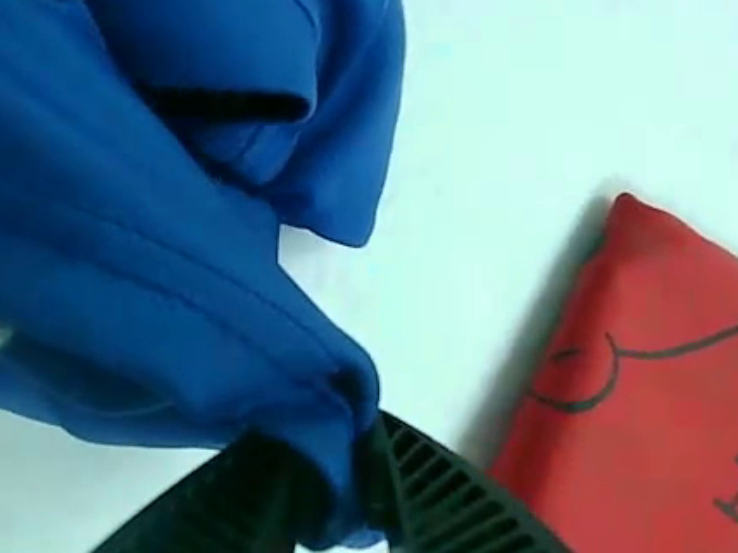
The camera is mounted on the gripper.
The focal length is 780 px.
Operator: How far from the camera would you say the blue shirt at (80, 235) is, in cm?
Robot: 11.3 cm
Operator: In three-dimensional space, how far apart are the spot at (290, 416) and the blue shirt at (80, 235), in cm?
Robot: 4.1 cm
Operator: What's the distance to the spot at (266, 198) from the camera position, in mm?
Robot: 167 mm
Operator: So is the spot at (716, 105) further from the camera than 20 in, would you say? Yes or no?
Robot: No
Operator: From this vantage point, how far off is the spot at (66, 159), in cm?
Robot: 11.1 cm
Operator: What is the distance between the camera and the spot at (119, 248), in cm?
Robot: 11.3 cm
